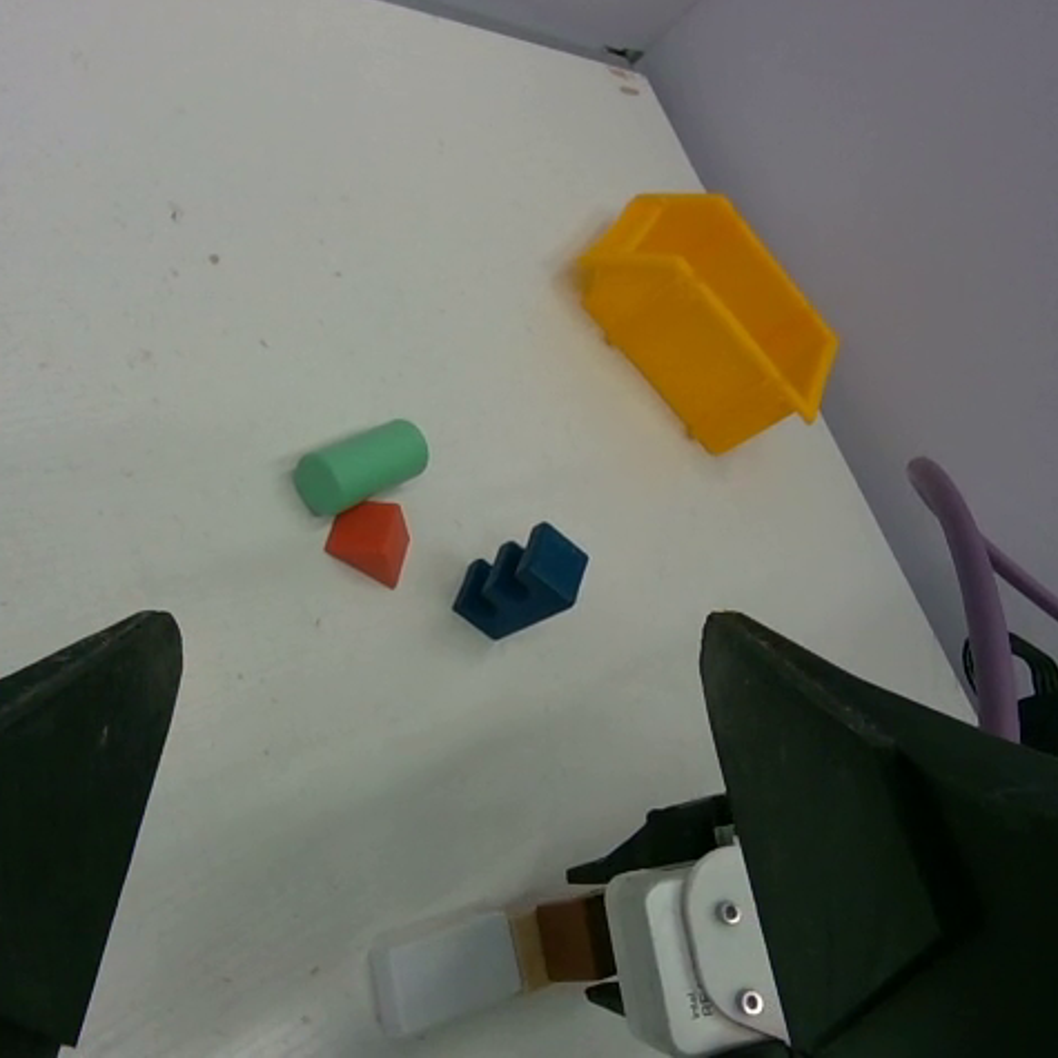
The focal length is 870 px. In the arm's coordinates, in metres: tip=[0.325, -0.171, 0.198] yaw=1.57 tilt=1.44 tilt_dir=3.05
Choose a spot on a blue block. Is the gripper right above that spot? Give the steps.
Blue block: pixel (526, 589)
Spot straight below the gripper: (102, 870)
Offset right in the picture ≈ 0.147 m
Offset up in the picture ≈ 0.131 m
Picture right, in the arm's axes = (cos(yaw), sin(yaw)) = (cos(1.57), sin(1.57)) = (0.001, 1.000)
Picture up, in the arm's axes = (-sin(yaw), cos(yaw)) = (-1.000, 0.001)
Move = offset right · picture right + offset up · picture up = 0.147 · (0.001, 1.000) + 0.131 · (-1.000, 0.001) = (-0.131, 0.147) m
Goal = tip + move = (0.325, -0.171) + (-0.131, 0.147) = (0.194, -0.024) m
Length of the move = √((-0.131)² + 0.147²) = 0.197 m
Lined up (within 0.02 m)? 0.197 ≥ 0.02, so no
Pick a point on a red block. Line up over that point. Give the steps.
Red block: pixel (368, 540)
Spot straight below the gripper: (102, 870)
Offset right in the picture ≈ 0.079 m
Offset up in the picture ≈ 0.148 m
Picture right, in the arm's axes = (cos(yaw), sin(yaw)) = (cos(1.57), sin(1.57)) = (0.001, 1.000)
Picture up, in the arm's axes = (-sin(yaw), cos(yaw)) = (-1.000, 0.001)
Move = offset right · picture right + offset up · picture up = 0.079 · (0.001, 1.000) + 0.148 · (-1.000, 0.001) = (-0.148, 0.079) m
Goal = tip + move = (0.325, -0.171) + (-0.148, 0.079) = (0.177, -0.092) m
Length of the move = √((-0.148)² + 0.079²) = 0.168 m
Lined up already (within 0.02 m)? 0.168 ≥ 0.02, so no
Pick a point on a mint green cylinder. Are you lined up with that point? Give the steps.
Mint green cylinder: pixel (344, 473)
Spot straight below the gripper: (102, 870)
Offset right in the picture ≈ 0.056 m
Offset up in the picture ≈ 0.165 m
Picture right, in the arm's axes = (cos(yaw), sin(yaw)) = (cos(1.57), sin(1.57)) = (0.001, 1.000)
Picture up, in the arm's axes = (-sin(yaw), cos(yaw)) = (-1.000, 0.001)
Move = offset right · picture right + offset up · picture up = 0.056 · (0.001, 1.000) + 0.165 · (-1.000, 0.001) = (-0.165, 0.056) m
Goal = tip + move = (0.325, -0.171) + (-0.165, 0.056) = (0.160, -0.115) m
Length of the move = √((-0.165)² + 0.056²) = 0.174 m
Lined up (within 0.02 m)? 0.174 ≥ 0.02, so no
